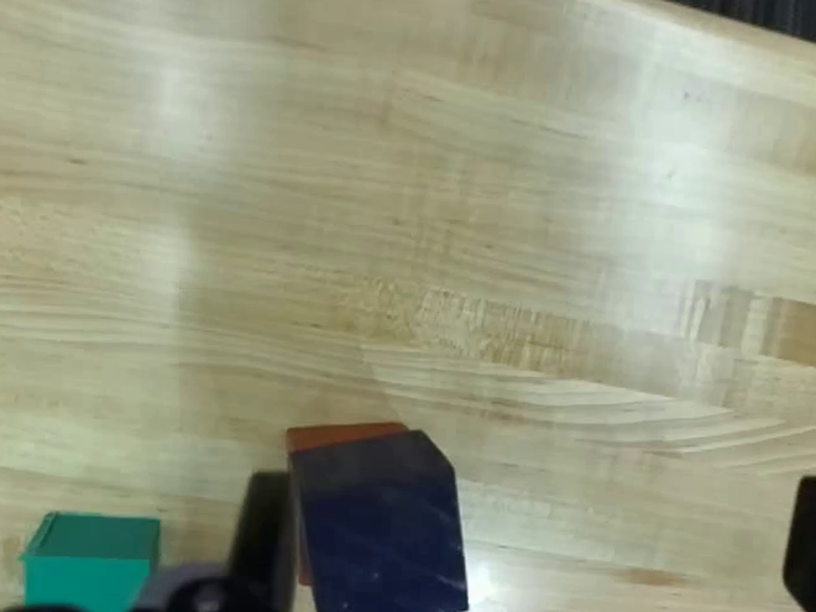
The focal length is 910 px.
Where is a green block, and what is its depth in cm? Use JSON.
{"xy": [88, 558], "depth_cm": 33.0}
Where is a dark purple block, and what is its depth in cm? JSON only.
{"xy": [374, 484], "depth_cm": 29.0}
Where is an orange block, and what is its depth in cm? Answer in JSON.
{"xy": [308, 437], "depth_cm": 36.7}
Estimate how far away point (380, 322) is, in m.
0.37
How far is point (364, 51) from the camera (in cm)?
35.0
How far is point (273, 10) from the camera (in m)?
0.34
